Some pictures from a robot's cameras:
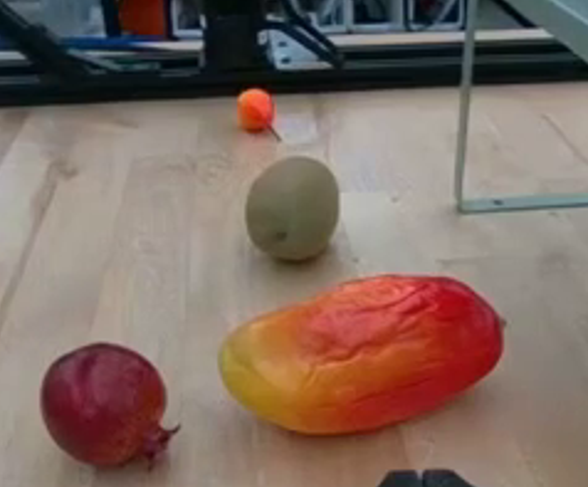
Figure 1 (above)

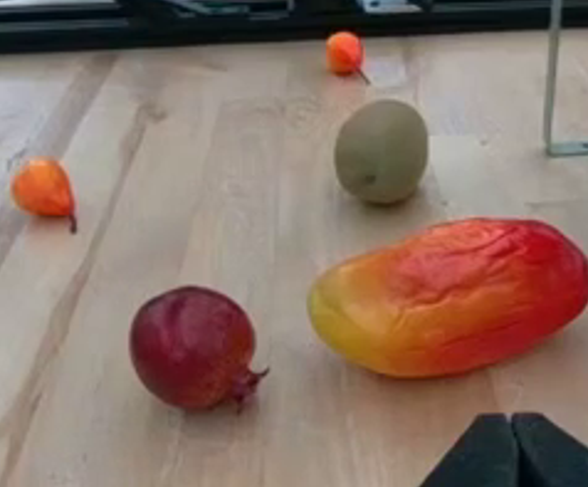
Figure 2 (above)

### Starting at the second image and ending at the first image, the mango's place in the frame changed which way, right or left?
left

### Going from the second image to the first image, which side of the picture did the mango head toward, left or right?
left

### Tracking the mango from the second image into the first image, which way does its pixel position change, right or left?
left

